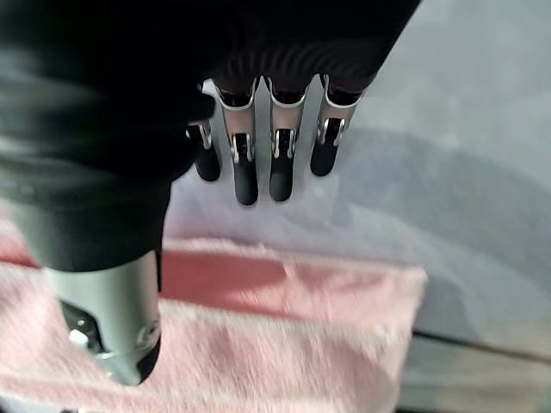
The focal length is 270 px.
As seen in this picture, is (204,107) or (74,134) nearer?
(74,134)

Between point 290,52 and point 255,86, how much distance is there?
0.215ft

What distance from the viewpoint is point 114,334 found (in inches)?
2.89

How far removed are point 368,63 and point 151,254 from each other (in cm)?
9.2

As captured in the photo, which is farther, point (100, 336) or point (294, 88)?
point (294, 88)

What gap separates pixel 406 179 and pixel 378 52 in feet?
0.533

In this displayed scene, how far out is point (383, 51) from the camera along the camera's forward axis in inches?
3.43

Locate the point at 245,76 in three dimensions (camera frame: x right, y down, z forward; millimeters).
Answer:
(-6, -50, 94)

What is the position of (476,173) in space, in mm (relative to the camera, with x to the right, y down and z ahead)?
(171, -37, 216)

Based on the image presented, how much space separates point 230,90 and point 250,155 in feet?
0.188

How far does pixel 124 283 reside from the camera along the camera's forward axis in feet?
0.217

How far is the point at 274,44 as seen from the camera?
2.91 inches

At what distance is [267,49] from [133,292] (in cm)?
7.5

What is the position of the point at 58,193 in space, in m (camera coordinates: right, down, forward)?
(-0.037, -0.005, 0.049)

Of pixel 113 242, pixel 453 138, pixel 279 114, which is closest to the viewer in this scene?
pixel 113 242

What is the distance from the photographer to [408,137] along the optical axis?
203 millimetres

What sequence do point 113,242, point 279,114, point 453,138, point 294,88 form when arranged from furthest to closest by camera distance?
point 453,138 → point 279,114 → point 294,88 → point 113,242

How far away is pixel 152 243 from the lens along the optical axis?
6.9cm

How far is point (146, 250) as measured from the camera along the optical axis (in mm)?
67

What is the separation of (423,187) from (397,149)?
4.5 centimetres

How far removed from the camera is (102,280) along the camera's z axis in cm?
6.2

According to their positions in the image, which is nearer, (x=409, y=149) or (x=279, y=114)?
(x=279, y=114)

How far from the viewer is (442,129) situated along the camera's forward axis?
19.7 cm
